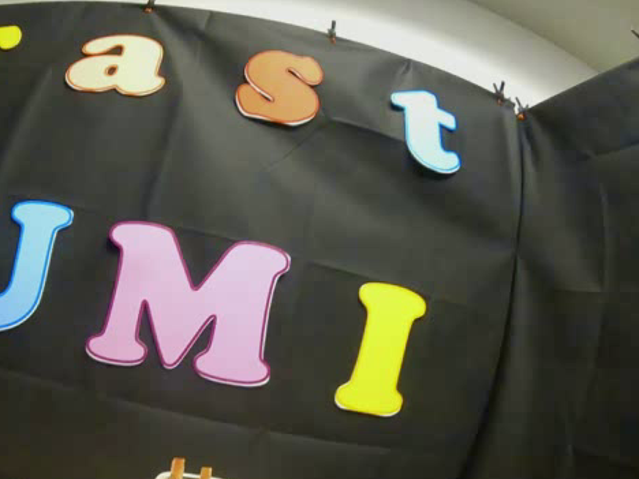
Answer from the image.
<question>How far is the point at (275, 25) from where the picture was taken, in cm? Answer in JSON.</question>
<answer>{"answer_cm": 109.5}</answer>
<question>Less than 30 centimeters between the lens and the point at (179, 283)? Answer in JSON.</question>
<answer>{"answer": false}</answer>
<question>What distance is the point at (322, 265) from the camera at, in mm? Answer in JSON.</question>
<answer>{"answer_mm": 878}</answer>
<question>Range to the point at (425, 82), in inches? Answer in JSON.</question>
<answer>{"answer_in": 45.8}</answer>
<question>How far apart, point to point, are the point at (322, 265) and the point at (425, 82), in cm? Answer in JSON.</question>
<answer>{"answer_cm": 70.4}</answer>
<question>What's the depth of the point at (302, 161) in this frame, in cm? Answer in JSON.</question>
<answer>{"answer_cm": 94.9}</answer>
